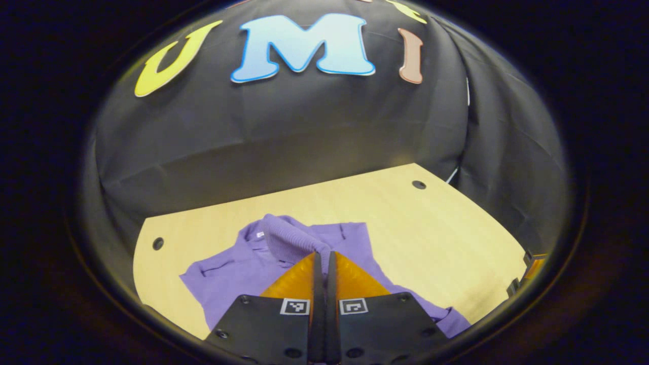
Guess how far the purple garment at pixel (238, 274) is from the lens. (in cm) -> ~24.5 centimetres.
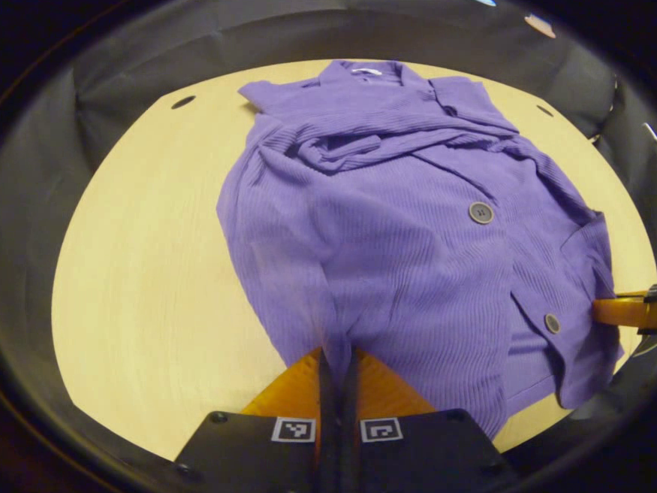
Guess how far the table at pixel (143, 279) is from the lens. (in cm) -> ~19.2 centimetres.
